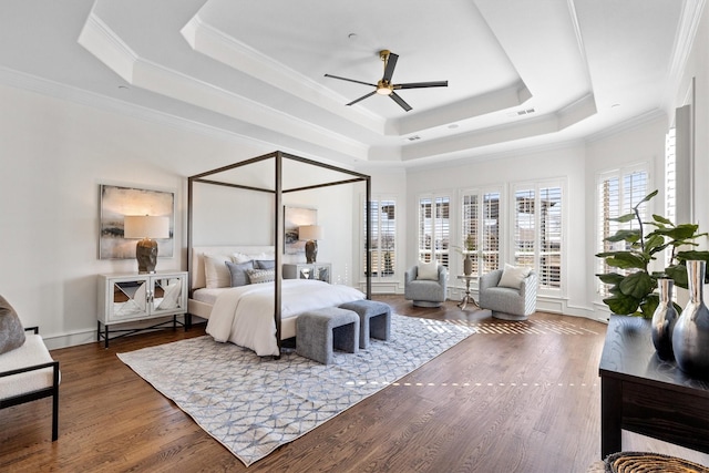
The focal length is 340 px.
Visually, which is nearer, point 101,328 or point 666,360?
point 666,360

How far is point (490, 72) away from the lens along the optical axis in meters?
4.45

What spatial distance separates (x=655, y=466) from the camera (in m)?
1.05

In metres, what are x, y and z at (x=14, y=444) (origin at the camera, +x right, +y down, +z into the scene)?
(-2.10, 1.29, 2.12)

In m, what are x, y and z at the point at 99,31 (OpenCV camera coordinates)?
(-2.42, -1.94, 3.25)

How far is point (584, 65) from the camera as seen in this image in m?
3.98

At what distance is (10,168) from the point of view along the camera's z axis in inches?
142

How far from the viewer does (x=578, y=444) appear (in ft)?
7.23

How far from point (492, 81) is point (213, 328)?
4.89m

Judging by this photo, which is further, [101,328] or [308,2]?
[101,328]

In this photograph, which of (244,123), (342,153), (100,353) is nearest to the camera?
(100,353)

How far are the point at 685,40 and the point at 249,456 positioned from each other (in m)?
4.68

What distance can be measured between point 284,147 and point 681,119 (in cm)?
524

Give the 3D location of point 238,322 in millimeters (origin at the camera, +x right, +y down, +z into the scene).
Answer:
(-1334, 995, 3947)

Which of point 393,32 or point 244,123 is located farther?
point 244,123

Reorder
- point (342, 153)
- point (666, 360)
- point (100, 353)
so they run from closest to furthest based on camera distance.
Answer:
point (666, 360) → point (100, 353) → point (342, 153)

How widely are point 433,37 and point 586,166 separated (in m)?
3.89

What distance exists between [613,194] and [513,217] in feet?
5.27

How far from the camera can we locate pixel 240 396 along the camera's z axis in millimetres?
2793

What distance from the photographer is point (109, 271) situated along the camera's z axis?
14.3ft

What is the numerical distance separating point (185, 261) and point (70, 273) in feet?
4.35

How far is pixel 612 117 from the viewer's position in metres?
4.89

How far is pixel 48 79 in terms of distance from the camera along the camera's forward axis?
369 cm
